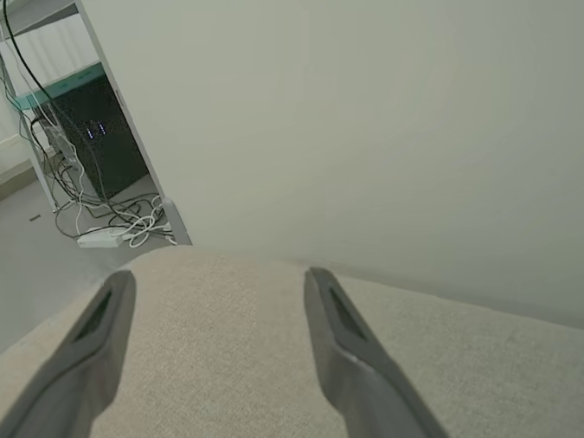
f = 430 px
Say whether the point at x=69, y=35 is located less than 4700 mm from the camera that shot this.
Yes.
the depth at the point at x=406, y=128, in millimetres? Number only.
589
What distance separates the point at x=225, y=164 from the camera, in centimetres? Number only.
83.1
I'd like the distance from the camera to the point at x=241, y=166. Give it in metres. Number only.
0.807
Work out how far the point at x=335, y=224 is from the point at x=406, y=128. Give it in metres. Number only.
0.218
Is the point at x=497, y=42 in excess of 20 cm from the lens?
Yes.
